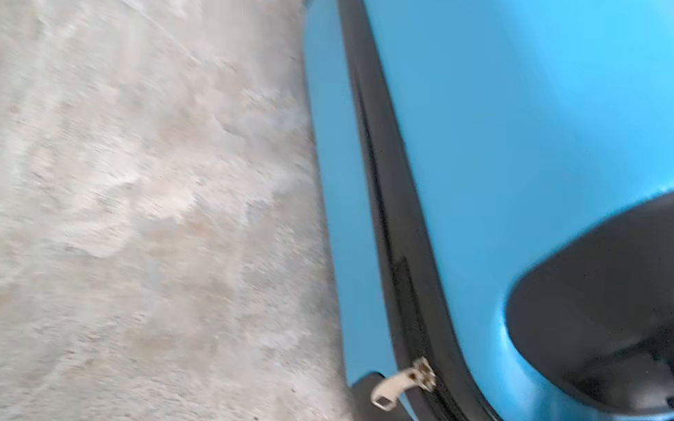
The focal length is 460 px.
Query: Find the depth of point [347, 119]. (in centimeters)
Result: 27.8 centimeters.
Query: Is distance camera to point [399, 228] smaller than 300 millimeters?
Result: Yes.
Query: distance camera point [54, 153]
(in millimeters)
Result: 266 millimeters.
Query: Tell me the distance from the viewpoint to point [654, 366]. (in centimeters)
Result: 13.7 centimeters.
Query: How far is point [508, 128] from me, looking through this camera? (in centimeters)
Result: 16.1 centimeters.
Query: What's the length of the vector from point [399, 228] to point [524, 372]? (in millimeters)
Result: 74 millimeters.
